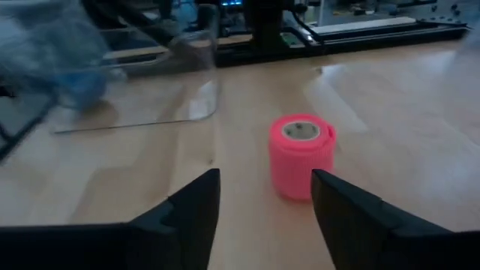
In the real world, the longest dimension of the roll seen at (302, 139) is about 2.8 in.
